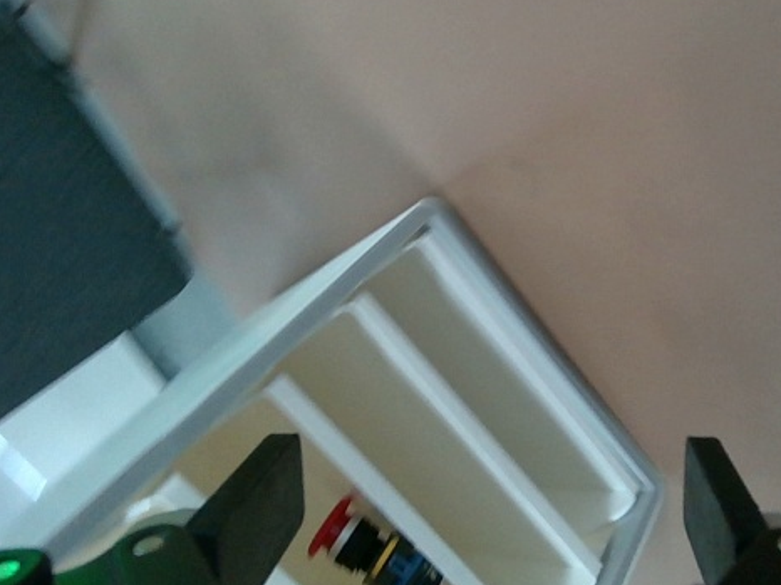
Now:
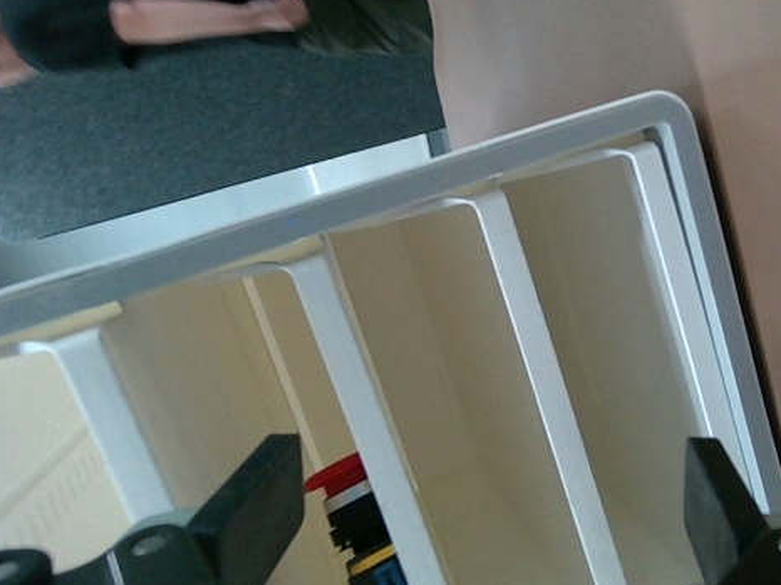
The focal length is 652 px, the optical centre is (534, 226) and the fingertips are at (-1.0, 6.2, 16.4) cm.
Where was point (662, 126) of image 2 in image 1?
[434, 219]
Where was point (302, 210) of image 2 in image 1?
[270, 342]
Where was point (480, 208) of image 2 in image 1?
[359, 309]
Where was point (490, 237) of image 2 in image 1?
[377, 326]
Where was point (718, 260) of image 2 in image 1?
[505, 290]
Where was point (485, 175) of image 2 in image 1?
[357, 282]
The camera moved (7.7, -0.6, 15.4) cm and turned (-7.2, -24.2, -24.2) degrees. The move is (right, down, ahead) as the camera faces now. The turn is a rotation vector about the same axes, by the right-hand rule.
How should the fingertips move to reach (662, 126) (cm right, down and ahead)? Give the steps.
Match in image 1: (434, 219)
Lens distortion: small
Without the rotation = (434, 219) rotated by (7.2, 24.2, 24.2) degrees = (737, 154)
Disparity in x = 737 - 662 = 75 px
Pixels from centre = 737 - 534 = 203 px
Depth = (focal length * move right - pixels from centre * move ahead) / disparity = (652 * 7.7 - 203 * 15.4) / 75 = (5020.4 - 3126.2) / 75 = 1894.2 / 75 = 25.3 cm
Right of the camera = (x - centre x) * depth / focal length = (662 - 534) * 25.3 / 652 = 5.0 cm
Down from the camera = (y - centre y) * depth / focal length = (126 - 226) * 25.3 / 652 = -3.9 cm
Offset = (right, down, depth) - fingertips = (5.0, -3.9, 25.3) - (-1.0, 6.2, 16.4) = (6.0, -10.1, 8.9) cm
If I closed now, would that point be between the fingertips? no
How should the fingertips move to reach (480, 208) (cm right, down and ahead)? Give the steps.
Match in image 1: (359, 309)
Lens distortion: small
Without the rotation = (359, 309) rotated by (7.2, 24.2, 24.2) degrees = (631, 207)
Disparity in x = 631 - 480 = 151 px
Pixels from centre = 631 - 534 = 97 px
Depth = (focal length * move right - pixels from centre * move ahead) / disparity = (652 * 7.7 - 97 * 15.4) / 151 = (5020.4 - 1493.8) / 151 = 3526.6 / 151 = 23.4 cm
Right of the camera = (x - centre x) * depth / focal length = (480 - 534) * 23.4 / 652 = -1.9 cm
Down from the camera = (y - centre y) * depth / focal length = (208 - 226) * 23.4 / 652 = -0.6 cm
Offset = (right, down, depth) - fingertips = (-1.9, -0.6, 23.4) - (-1.0, 6.2, 16.4) = (-0.9, -6.8, 7.0) cm
If I closed now, would that point be between the fingertips? no
